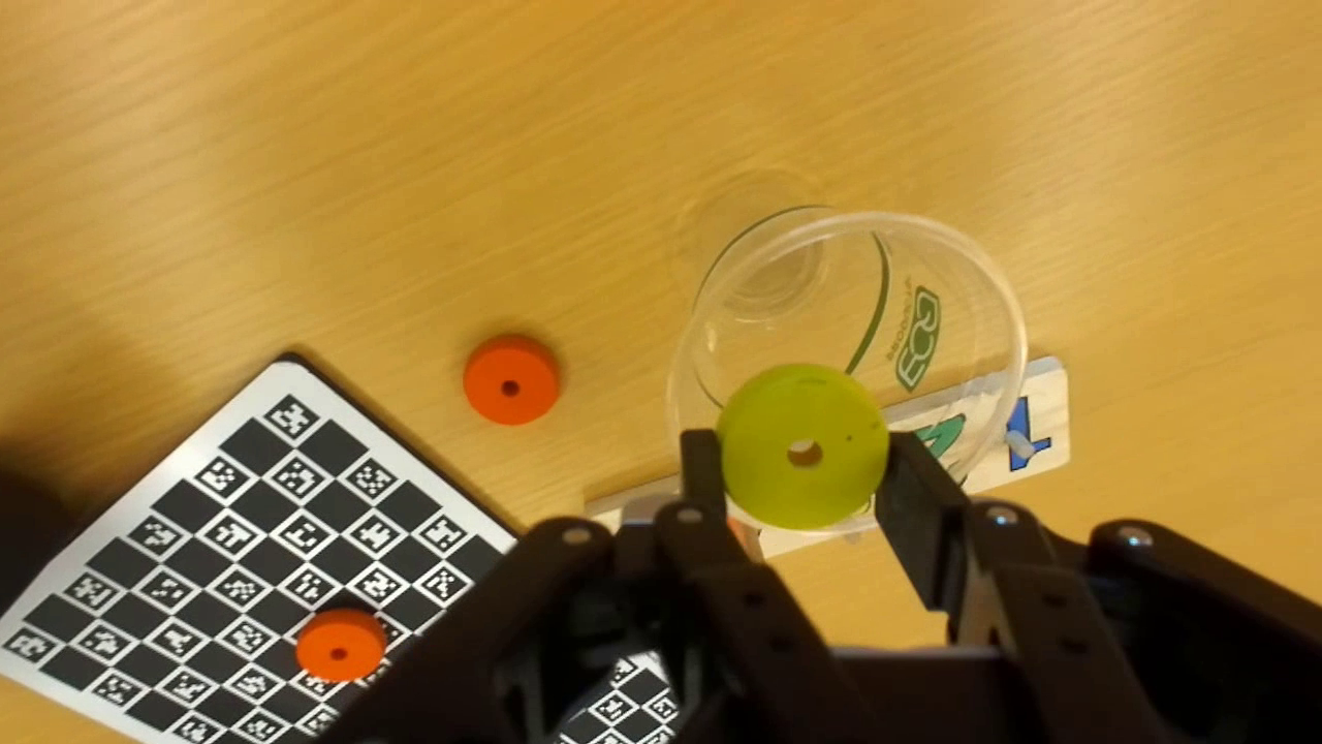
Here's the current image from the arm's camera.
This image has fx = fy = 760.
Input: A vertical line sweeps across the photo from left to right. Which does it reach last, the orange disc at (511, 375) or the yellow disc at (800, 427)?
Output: The yellow disc
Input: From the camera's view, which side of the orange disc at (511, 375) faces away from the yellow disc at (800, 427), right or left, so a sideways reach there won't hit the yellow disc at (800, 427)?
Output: Left
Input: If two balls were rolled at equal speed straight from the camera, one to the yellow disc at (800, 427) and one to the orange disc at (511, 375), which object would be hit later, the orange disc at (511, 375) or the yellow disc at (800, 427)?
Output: The orange disc
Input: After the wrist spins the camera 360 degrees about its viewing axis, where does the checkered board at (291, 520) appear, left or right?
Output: Left
